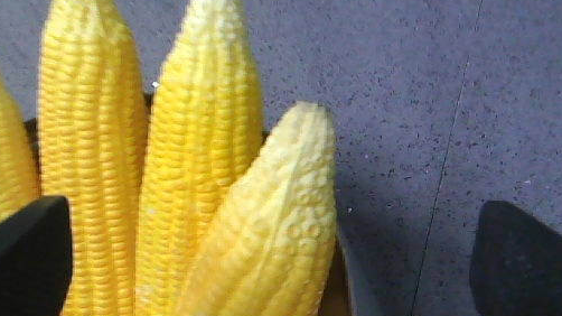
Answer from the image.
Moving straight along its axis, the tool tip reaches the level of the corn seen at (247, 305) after 1.5 inches.
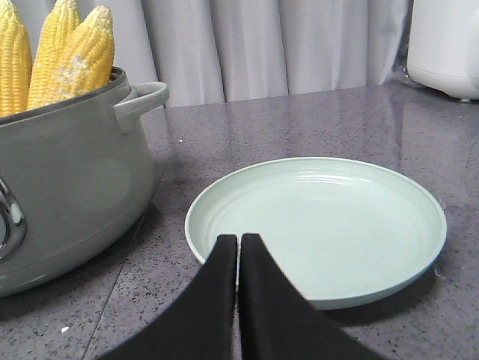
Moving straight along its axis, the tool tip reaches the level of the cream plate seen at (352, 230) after 6.4 inches.
